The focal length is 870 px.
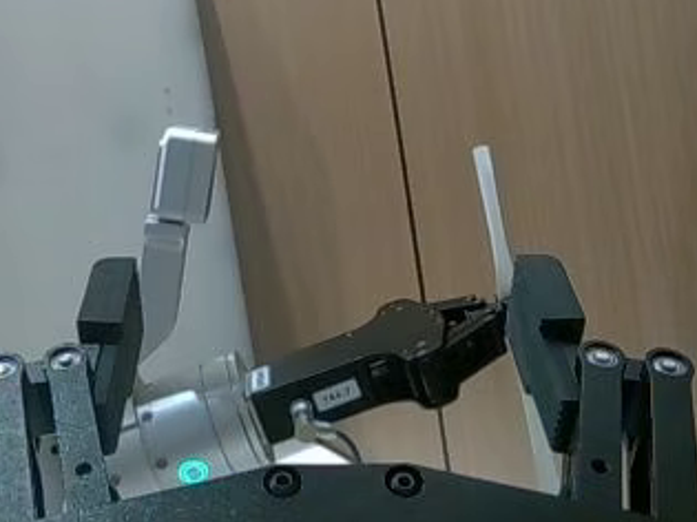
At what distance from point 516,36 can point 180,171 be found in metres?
0.26

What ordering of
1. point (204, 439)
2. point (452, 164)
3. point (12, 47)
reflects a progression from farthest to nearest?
point (12, 47) > point (452, 164) > point (204, 439)

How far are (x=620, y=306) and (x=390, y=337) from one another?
17.0 centimetres

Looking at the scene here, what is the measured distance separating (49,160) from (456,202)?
49.5 centimetres

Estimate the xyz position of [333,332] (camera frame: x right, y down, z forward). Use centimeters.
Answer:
(-1.7, 6.8, 85.5)

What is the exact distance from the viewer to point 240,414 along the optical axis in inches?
16.26

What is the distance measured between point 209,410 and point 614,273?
0.833 feet

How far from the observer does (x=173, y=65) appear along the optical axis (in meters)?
0.98

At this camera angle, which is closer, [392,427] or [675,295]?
[675,295]

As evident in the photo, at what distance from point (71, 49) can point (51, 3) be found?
0.05 meters

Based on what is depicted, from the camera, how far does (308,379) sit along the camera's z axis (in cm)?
41.0

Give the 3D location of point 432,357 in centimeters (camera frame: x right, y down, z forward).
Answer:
(3.7, 4.3, 40.4)

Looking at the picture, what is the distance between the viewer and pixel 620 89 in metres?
0.49

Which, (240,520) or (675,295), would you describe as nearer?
(240,520)

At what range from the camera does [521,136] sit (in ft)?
1.85

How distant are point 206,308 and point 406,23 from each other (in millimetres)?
500

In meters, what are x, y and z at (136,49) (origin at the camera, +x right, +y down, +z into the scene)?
(-0.241, -0.239, 0.952)

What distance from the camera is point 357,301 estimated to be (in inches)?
31.57

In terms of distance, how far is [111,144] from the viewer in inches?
37.39

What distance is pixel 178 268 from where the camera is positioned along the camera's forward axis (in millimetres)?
398

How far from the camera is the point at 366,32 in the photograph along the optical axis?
2.269 feet

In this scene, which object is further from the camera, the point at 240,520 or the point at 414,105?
the point at 414,105

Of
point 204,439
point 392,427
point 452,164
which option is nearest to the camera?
point 204,439
